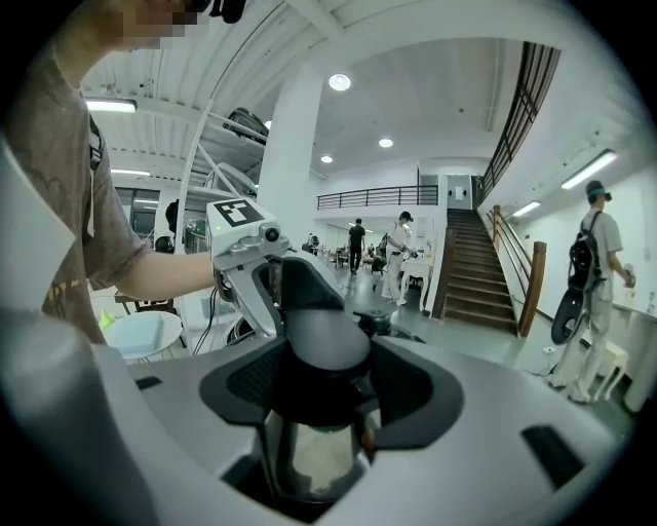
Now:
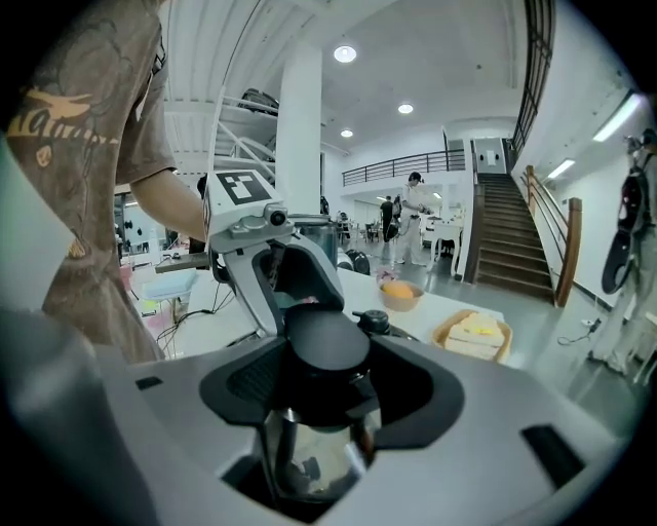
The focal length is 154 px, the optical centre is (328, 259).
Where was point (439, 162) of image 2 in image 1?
[411, 196]
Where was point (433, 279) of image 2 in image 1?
[403, 314]
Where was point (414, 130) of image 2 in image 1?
[390, 163]
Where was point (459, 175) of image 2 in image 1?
[429, 209]
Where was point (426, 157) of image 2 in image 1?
[399, 190]
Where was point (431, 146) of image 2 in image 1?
[405, 179]
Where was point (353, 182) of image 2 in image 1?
[327, 206]
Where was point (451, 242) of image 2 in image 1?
[420, 278]
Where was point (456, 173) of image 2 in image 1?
[426, 207]
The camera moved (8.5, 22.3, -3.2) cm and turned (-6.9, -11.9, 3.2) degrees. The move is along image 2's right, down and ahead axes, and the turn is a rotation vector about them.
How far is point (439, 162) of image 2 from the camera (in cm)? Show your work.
In image 1: (411, 196)
Lens distortion: too large to triangulate
Estimated depth ≈ 457.3 cm
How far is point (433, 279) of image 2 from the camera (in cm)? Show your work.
In image 1: (403, 314)
Lens distortion: too large to triangulate
Estimated depth ≈ 188.8 cm
